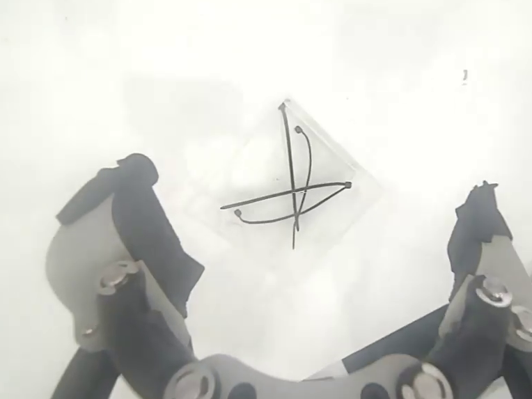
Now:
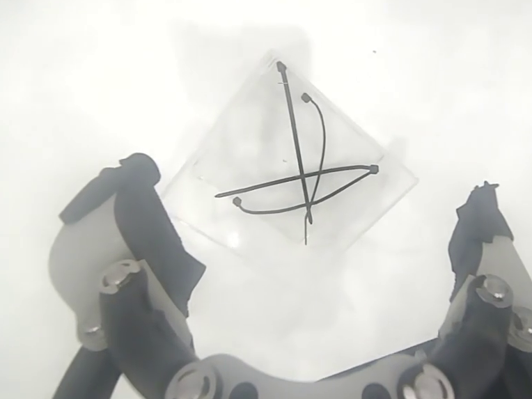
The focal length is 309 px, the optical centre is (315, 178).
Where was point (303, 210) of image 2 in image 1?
[291, 220]
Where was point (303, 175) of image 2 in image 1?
[293, 190]
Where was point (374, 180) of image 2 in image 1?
[348, 194]
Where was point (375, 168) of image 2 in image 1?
[349, 184]
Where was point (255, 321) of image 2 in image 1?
[244, 327]
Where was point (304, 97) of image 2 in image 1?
[297, 129]
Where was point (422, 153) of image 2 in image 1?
[384, 172]
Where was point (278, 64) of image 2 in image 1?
[280, 104]
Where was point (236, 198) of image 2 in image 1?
[236, 210]
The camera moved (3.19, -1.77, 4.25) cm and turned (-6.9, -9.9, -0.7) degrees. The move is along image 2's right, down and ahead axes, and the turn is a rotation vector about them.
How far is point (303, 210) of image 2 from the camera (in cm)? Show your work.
Match in image 1: (291, 220)
Lens distortion: small
With the camera's turn undone = (291, 220) rotated by (6.9, 9.9, 0.7) degrees = (344, 183)
Disparity in x = 344 − 303 = 41 px
Pixels from centre = 344 − 315 = 29 px
Depth = (focal length × move right − pixels from centre × move ahead) / disparity = (309 × 3.19 − 29 × 4.25) / 41 = (985.71 − 123.25) / 41 = 862.46 / 41 = 21.0 cm
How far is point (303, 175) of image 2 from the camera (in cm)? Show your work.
Match in image 1: (293, 190)
Lens distortion: small
With the camera's turn undone = (293, 190) rotated by (6.9, 9.9, 0.7) degrees = (347, 153)
Disparity in x = 347 − 303 = 44 px
Pixels from centre = 347 − 315 = 32 px
Depth = (focal length × move right − pixels from centre × move ahead) / disparity = (309 × 3.19 − 32 × 4.25) / 44 = (985.71 − 136) / 44 = 849.71 / 44 = 19.3 cm
